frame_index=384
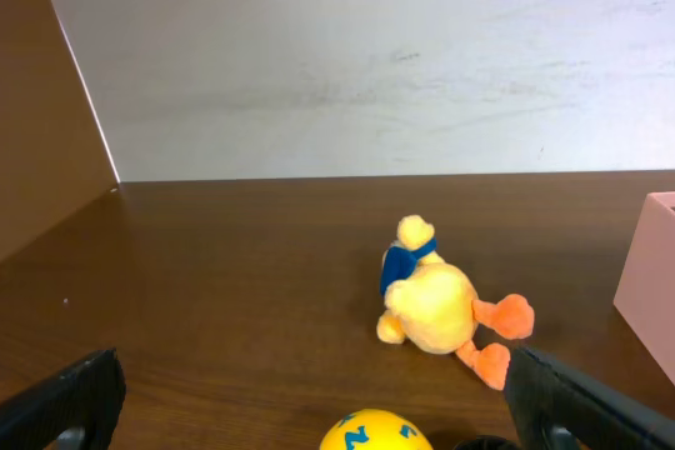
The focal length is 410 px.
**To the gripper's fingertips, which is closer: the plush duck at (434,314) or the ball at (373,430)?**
The ball.

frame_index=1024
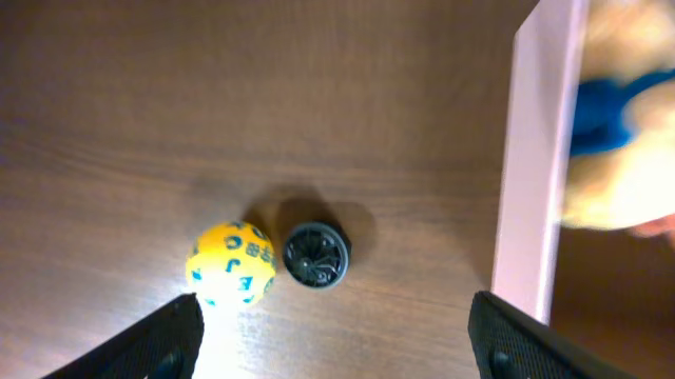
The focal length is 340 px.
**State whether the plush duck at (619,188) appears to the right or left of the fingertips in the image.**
Right.

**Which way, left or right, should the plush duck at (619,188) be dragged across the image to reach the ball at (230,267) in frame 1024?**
Left.

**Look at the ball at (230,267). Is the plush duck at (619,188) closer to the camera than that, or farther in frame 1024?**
Closer.

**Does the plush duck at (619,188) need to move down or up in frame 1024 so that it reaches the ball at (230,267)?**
Down.

